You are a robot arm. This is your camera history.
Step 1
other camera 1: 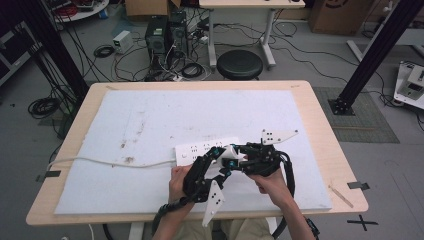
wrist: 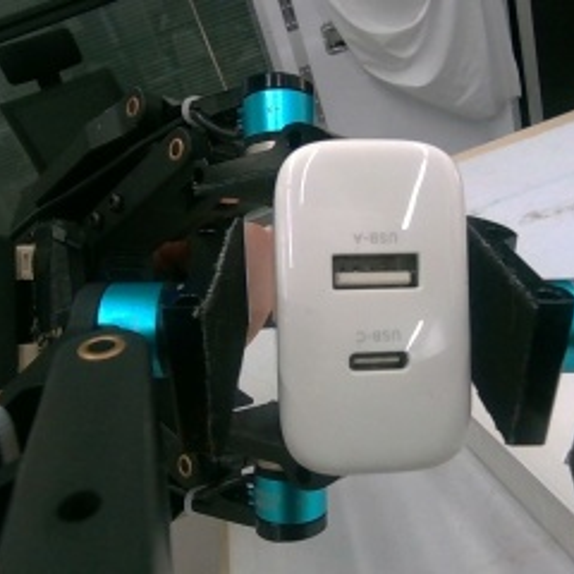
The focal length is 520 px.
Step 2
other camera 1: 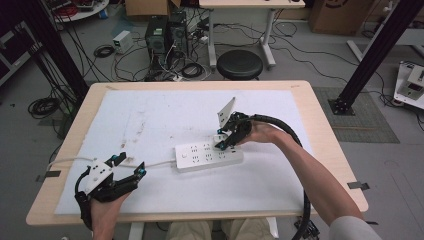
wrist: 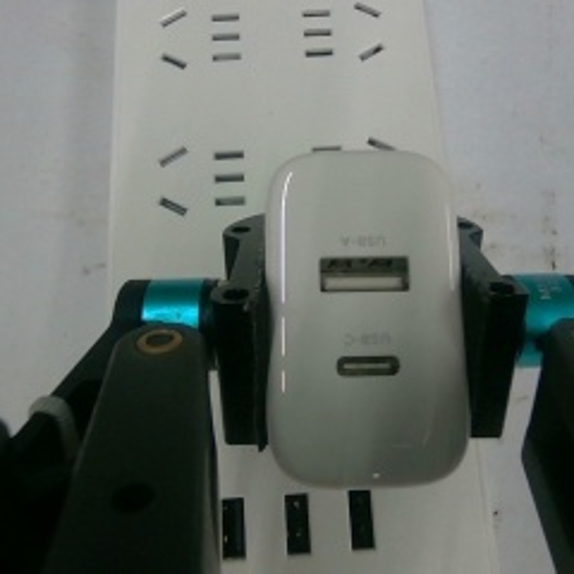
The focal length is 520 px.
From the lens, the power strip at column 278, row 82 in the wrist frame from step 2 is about 13.8 centimetres away.
